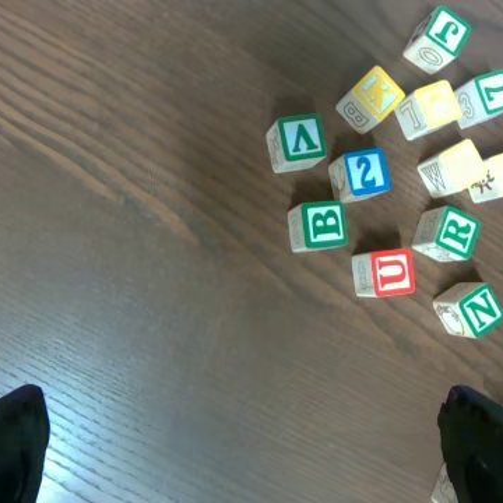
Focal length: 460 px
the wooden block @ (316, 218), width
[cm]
3.7 centimetres
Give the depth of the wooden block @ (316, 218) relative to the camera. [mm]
297 millimetres
